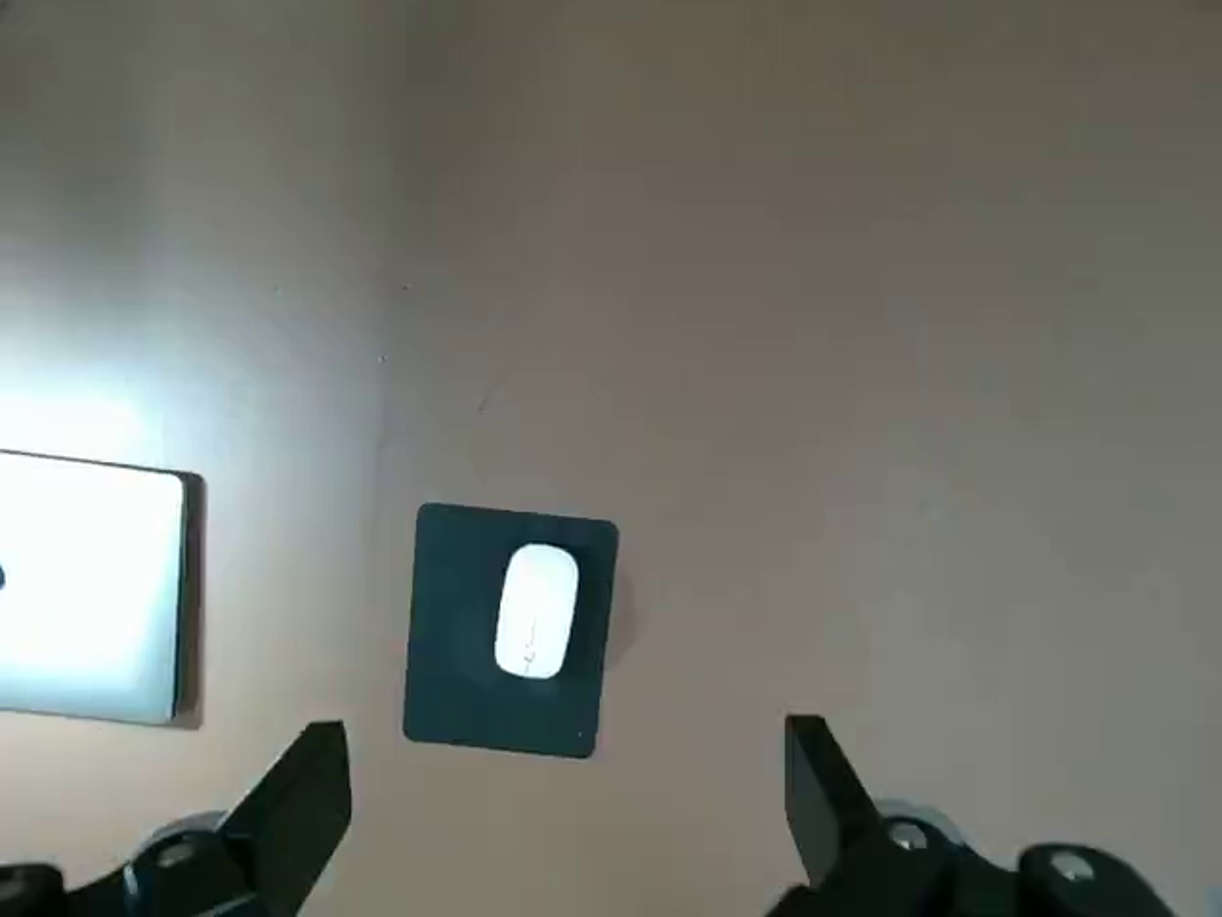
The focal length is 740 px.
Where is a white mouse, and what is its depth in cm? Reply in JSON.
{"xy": [541, 577], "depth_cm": 57.7}
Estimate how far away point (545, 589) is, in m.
0.578
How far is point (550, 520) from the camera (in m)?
0.599
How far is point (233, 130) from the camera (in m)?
0.557
